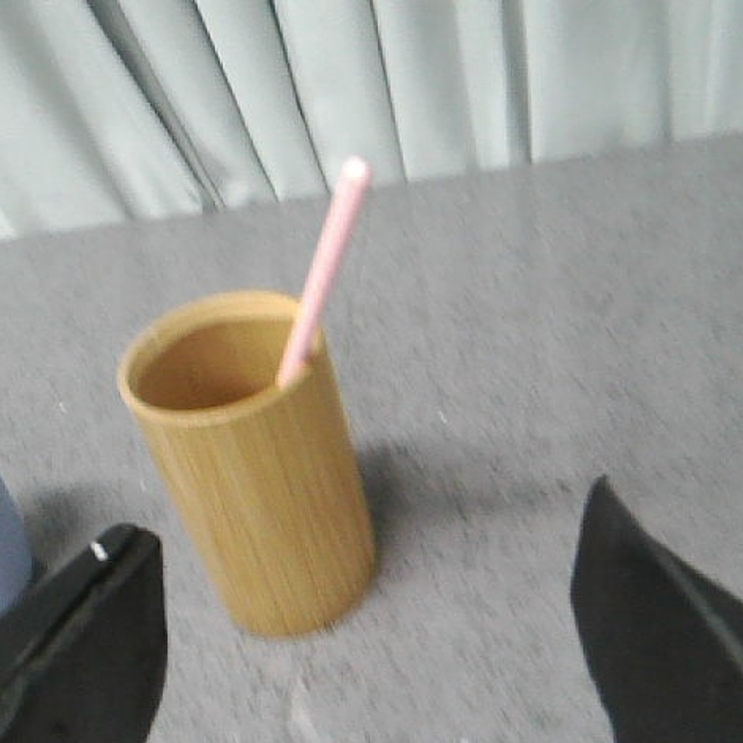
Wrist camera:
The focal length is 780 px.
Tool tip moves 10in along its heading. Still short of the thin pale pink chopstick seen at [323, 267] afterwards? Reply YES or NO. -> NO
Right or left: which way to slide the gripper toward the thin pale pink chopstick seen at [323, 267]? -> left
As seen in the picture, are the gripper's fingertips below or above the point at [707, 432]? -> below
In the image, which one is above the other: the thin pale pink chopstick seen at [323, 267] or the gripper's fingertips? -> the thin pale pink chopstick seen at [323, 267]
